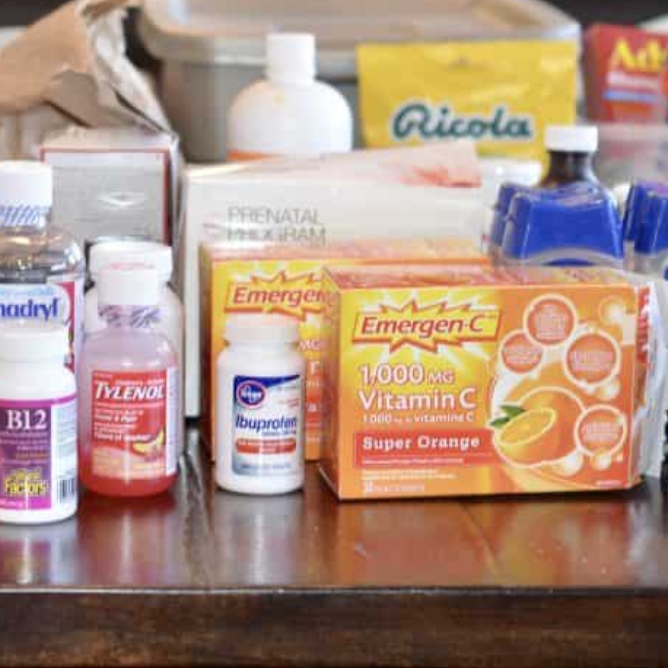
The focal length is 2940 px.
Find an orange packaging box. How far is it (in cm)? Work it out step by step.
Pixel: (484, 379)
Edges: (323, 387), (649, 371)
Size in pixels = sqrt((649 - 323)^2 + (387 - 371)^2) = 326 px
Physical size ≈ 14.5 cm
Distance = focal length * physical size / size in pixels = 2940 * 14.5 / 326 = 130.8 cm
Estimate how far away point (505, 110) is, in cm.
170.6
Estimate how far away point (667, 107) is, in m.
1.767
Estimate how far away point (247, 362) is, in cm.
131.2
